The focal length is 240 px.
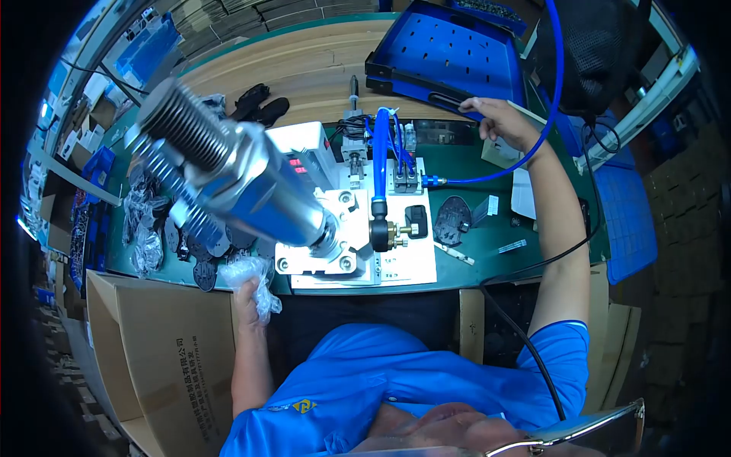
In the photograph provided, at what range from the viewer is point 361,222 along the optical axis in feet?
0.540

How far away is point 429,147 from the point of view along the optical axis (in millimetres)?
549

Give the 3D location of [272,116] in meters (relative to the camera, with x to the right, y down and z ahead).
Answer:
(-0.308, -0.315, 0.568)

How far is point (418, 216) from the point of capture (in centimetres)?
45.9

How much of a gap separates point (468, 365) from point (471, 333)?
27.6 centimetres

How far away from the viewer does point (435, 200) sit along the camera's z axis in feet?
1.697

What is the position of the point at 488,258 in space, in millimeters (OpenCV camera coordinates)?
(246, 73, 486)

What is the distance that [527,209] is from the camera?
0.443 metres

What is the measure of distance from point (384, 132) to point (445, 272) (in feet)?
1.241

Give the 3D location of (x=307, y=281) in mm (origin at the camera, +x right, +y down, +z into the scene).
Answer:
(-152, 116, 467)

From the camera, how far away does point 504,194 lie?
0.497 meters

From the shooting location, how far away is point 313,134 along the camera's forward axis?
33.8 cm

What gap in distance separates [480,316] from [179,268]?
89.6 centimetres

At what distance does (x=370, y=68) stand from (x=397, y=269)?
0.473m

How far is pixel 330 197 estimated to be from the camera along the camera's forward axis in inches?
6.67

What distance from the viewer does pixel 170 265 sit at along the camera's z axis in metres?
0.516

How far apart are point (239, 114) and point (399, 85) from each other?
47.7 cm
